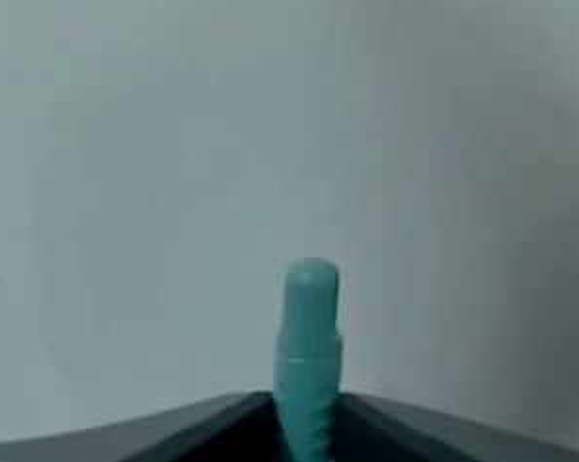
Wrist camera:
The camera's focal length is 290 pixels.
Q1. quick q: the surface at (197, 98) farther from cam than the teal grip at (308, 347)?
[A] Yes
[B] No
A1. [A] Yes

